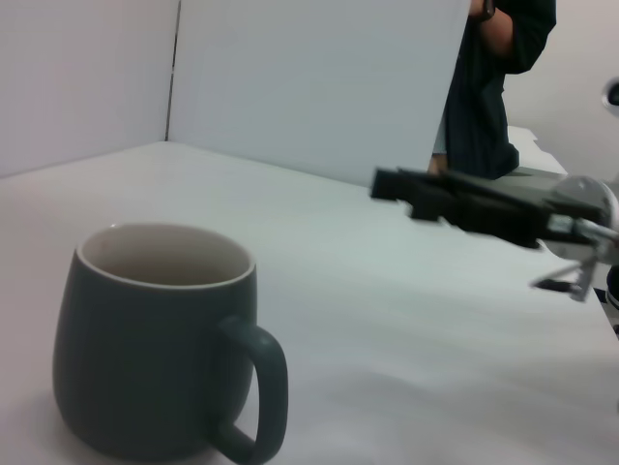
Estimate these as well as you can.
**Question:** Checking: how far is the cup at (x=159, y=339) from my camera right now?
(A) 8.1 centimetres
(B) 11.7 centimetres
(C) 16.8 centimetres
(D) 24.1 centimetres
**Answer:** D

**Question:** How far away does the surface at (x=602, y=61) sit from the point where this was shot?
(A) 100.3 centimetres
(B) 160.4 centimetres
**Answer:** B

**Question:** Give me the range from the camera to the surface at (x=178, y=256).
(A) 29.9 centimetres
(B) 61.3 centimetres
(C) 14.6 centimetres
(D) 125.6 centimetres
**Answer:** A

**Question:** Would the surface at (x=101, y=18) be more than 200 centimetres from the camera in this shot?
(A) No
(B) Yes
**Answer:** A

